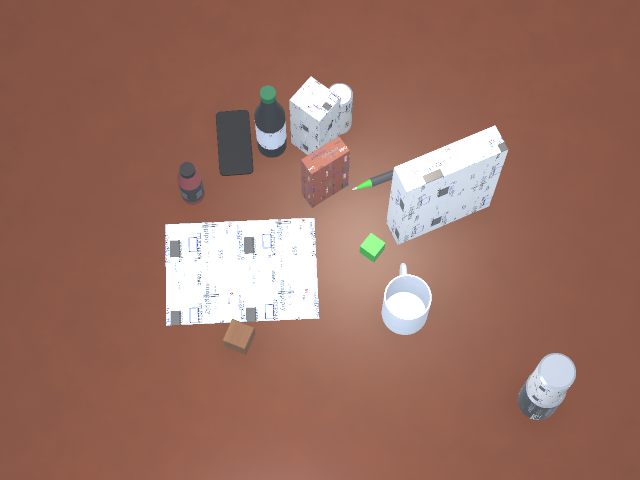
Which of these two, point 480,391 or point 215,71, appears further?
point 215,71

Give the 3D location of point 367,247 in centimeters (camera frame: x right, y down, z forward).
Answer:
(9.3, 1.5, 247.2)

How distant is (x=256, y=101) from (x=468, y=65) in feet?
1.477

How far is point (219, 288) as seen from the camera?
2.480m

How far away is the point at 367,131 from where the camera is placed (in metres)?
2.598

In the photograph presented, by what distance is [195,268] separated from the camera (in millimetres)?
2494

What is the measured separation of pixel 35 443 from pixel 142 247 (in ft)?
1.414

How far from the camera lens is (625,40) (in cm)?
267.2

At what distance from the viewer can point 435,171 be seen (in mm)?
2267

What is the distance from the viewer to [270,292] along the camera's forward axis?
2477mm

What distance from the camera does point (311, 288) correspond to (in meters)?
2.480

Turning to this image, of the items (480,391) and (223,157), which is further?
(223,157)

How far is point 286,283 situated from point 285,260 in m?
0.048

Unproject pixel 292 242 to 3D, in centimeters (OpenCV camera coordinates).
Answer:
(-5.5, 0.5, 251.4)

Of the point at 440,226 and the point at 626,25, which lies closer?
the point at 440,226

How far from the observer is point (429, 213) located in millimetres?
2418

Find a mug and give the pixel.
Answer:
(406, 303)

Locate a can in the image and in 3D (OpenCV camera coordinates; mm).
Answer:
[551,378], at (398, 238, 2180)

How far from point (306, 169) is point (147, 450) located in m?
0.605
